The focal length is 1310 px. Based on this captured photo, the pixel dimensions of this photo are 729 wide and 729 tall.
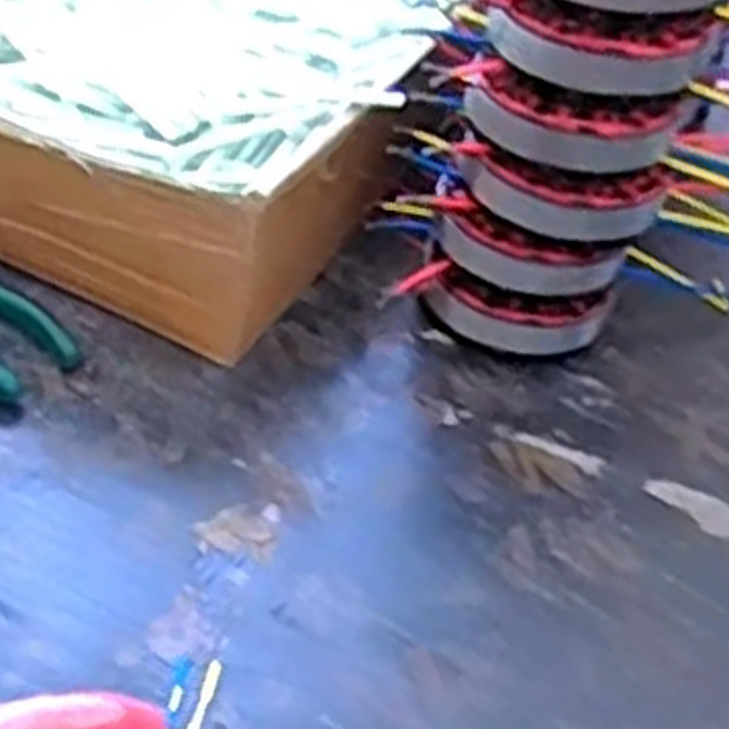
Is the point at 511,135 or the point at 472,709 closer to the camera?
the point at 472,709

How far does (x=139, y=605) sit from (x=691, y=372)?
28.9 centimetres

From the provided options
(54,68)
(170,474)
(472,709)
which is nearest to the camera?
(472,709)

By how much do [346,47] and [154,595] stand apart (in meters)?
0.302

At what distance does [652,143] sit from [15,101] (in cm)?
27.3

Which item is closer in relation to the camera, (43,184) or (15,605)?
(15,605)

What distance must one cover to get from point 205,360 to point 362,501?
4.19 inches

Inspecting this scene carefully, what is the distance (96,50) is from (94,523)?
219mm

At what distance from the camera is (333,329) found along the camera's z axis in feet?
2.004

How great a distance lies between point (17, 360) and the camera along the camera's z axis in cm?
56.2

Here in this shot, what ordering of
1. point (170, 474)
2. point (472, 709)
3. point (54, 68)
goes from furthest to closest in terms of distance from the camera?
point (54, 68) → point (170, 474) → point (472, 709)

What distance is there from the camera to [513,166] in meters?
0.553

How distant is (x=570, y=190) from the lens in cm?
54.7

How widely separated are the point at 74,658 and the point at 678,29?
327mm

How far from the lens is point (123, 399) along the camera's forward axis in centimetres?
55.3

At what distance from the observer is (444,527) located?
1.726ft

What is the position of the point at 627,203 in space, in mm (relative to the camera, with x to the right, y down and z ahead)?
(108, -67, 561)

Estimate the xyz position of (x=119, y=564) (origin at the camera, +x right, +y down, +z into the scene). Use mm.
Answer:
(-92, 75, 484)

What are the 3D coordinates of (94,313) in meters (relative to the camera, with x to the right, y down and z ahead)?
(-0.124, -0.024, 0.594)

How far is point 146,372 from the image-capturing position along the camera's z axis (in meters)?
0.568

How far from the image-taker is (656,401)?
60.5 cm

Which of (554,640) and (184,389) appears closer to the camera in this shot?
(554,640)

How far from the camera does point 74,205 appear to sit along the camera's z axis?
555 millimetres
